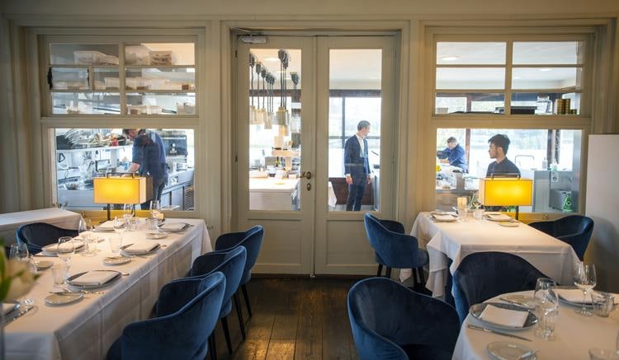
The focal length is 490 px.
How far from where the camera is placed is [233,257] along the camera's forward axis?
2.98 m

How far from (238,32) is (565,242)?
3546 mm

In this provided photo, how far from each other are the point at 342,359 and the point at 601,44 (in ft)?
12.7

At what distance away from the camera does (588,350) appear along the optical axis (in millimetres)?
1866

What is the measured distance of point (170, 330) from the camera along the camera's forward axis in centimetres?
212

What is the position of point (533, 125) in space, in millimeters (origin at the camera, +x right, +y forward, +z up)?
(2213, 4887, 538)

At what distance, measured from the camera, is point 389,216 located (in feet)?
17.0

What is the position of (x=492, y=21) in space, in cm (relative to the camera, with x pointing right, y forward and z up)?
(175, 473, 151)

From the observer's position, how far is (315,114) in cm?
511

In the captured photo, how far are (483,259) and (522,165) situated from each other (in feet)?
8.16

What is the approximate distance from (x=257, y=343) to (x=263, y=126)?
7.73 ft

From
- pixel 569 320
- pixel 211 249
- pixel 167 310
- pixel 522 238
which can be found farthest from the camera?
pixel 211 249

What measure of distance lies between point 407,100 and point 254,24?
167 cm

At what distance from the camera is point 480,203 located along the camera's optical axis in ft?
14.8

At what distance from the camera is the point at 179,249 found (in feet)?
12.1

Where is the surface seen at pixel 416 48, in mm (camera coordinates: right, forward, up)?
(1023, 4738, 1265)

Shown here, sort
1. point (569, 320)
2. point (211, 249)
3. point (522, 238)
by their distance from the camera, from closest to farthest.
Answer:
point (569, 320) → point (522, 238) → point (211, 249)

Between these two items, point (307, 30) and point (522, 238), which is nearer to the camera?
point (522, 238)

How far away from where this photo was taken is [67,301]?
225 cm

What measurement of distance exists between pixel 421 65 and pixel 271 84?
1541 mm

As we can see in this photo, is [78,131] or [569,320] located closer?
[569,320]

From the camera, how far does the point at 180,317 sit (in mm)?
2141

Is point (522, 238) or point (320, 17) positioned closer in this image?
point (522, 238)
